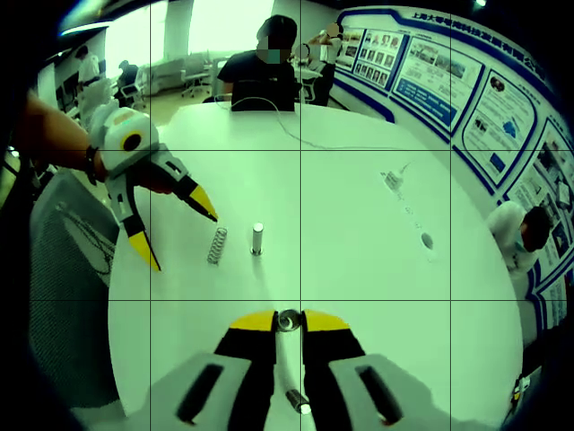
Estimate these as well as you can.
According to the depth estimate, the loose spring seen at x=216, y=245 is 25.0 centimeters from the camera.
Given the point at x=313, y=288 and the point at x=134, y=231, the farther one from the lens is the point at x=313, y=288.
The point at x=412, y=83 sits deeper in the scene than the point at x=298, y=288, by 133.2 centimeters.
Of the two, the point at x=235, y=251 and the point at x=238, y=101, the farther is the point at x=238, y=101.
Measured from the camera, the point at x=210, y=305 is 20.2 centimeters away.
